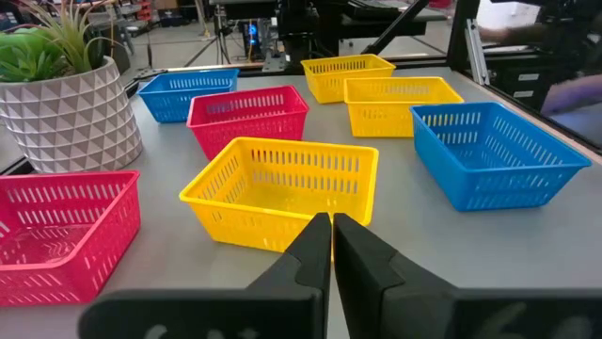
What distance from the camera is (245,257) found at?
28.3 centimetres

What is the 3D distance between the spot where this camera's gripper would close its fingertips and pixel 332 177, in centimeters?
24.3

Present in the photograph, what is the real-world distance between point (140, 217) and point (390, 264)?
315 millimetres

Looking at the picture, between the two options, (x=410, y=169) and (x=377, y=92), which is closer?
(x=410, y=169)

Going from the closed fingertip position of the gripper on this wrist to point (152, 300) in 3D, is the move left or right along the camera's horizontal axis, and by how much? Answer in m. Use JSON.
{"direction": "left", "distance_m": 0.027}

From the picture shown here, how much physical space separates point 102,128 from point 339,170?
0.973ft

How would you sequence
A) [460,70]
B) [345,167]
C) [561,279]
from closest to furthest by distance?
[561,279]
[345,167]
[460,70]

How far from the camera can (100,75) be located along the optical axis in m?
0.356

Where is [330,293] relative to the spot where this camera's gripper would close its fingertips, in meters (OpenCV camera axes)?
(0.011, 0.078, 0.134)

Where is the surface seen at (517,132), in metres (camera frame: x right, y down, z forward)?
(0.263, -0.049, 0.370)

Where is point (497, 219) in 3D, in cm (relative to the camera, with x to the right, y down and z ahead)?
(19.1, 4.7, 29.9)

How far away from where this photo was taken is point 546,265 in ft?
0.843

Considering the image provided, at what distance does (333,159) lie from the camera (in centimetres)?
33.8

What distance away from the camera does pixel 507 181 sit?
0.959 feet

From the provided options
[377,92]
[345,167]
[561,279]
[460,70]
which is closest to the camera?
[561,279]

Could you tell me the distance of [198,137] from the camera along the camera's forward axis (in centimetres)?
40.2

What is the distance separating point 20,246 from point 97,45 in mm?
251

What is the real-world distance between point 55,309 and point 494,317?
30.8 centimetres

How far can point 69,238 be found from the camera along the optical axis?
1.031 feet

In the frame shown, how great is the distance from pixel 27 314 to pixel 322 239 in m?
0.282

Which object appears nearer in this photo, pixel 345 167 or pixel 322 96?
pixel 345 167

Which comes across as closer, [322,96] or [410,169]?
[410,169]

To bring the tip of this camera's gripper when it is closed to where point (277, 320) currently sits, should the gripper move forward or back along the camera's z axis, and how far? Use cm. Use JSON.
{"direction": "back", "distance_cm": 7.4}

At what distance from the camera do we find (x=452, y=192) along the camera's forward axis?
0.319 metres

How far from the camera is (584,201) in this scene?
1.032ft

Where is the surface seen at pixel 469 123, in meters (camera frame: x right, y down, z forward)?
(0.235, -0.069, 0.428)

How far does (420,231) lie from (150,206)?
0.964 feet
